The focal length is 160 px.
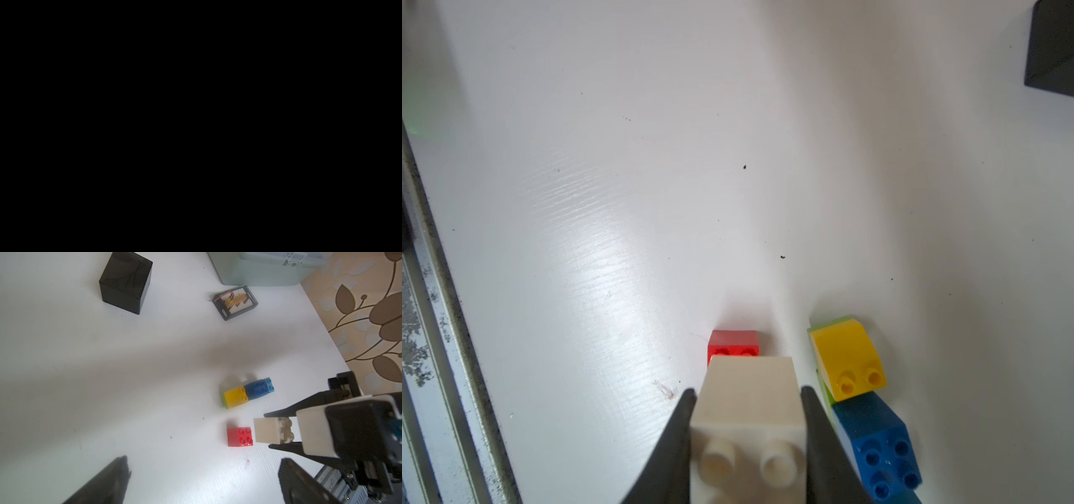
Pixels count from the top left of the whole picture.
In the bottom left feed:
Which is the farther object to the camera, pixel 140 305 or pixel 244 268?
pixel 244 268

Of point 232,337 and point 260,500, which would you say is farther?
point 232,337

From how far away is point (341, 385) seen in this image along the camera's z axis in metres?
0.165

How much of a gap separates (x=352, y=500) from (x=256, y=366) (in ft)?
1.301

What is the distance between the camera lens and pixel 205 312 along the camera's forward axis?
39.6cm

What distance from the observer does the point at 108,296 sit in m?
0.289

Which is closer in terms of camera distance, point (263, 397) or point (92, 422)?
point (92, 422)

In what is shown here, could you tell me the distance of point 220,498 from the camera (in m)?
0.275

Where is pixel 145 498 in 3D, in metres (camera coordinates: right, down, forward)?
(-0.083, 0.166, 0.234)

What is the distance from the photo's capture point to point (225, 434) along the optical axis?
31.5cm

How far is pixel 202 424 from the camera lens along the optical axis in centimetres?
30.3

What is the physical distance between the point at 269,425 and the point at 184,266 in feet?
1.393

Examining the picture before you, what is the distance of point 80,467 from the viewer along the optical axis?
0.218m

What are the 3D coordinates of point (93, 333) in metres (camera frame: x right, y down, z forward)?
(-0.189, -0.073, 0.278)

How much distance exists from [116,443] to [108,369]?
115 mm

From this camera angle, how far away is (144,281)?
297 millimetres

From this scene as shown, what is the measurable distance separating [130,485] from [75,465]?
7.7cm
